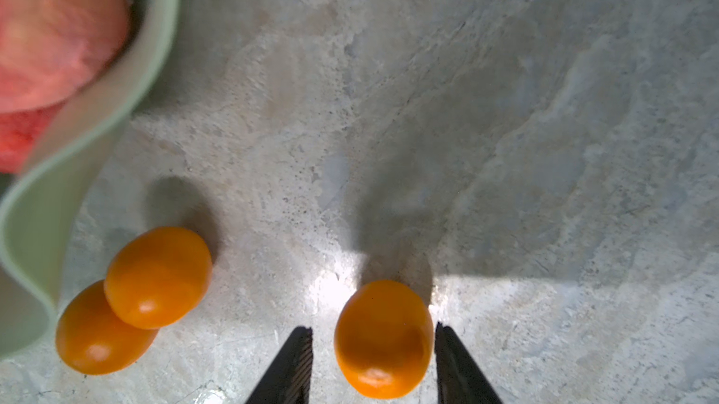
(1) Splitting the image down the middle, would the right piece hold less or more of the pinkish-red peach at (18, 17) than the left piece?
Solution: less
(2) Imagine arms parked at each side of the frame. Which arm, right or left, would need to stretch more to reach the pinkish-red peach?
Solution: right
